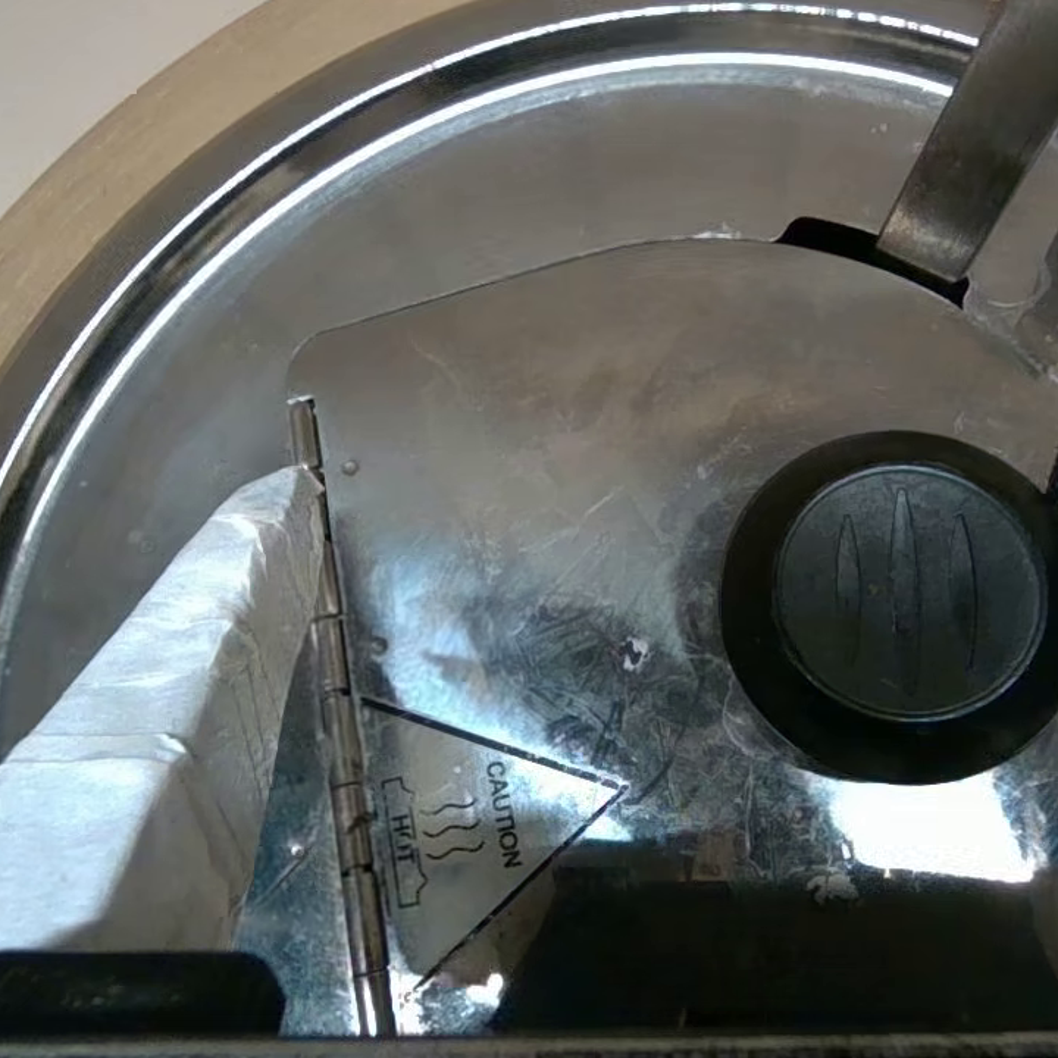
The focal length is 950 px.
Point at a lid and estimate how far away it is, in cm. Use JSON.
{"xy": [576, 485], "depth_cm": 13.7}
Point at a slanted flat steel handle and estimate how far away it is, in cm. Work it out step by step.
Location: (989, 132)
Opposite edges: (952, 91), (1044, 147)
Size in the image = √((1044 - 952)² + (147 - 91)²) = 108 px
True size ≈ 1.5 cm
Distance from the camera = focal length · true size / size in the image = 950 · 1.5 / 108 = 13.2 cm
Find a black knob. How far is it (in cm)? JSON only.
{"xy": [905, 604], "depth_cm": 11.0}
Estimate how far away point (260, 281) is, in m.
0.165
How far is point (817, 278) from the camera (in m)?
0.149
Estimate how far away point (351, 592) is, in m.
0.136
